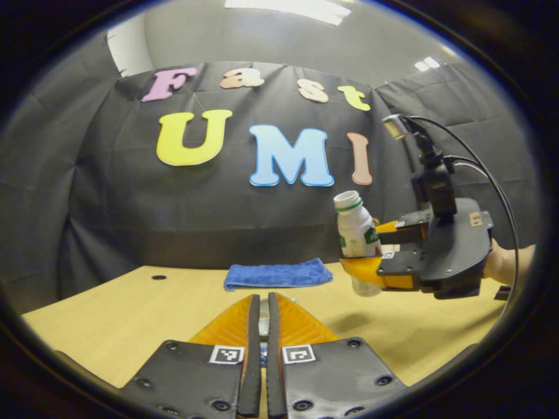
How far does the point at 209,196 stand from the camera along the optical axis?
2.306ft

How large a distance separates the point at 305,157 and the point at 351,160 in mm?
266

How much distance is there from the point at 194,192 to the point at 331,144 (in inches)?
27.19

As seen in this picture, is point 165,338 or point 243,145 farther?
point 243,145

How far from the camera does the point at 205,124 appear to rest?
0.723m

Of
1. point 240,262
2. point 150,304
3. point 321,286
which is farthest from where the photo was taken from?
point 240,262

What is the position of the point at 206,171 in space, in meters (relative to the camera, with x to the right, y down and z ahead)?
(-0.297, -0.180, 0.706)

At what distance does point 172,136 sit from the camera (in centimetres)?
66.6

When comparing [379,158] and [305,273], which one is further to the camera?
[379,158]

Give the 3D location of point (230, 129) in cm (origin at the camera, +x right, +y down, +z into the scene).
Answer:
(-21.2, -41.4, 74.8)

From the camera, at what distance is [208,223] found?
69.4cm

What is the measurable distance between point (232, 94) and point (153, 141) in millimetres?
484

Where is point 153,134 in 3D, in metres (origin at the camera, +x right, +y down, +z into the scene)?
(-0.561, -0.397, 0.639)

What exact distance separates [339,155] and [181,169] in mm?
735

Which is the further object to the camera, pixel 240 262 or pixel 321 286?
pixel 240 262

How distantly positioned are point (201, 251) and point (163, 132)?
63.5 cm

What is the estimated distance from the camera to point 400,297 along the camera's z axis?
1.212 feet

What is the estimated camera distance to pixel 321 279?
56.8cm

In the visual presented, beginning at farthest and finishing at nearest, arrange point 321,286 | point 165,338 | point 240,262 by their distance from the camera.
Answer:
point 240,262 > point 321,286 > point 165,338

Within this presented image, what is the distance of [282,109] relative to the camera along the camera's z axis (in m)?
0.817

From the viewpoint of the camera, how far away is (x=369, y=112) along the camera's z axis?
38.30 inches

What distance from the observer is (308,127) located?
2.744 feet

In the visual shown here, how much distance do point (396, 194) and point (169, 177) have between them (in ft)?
3.727
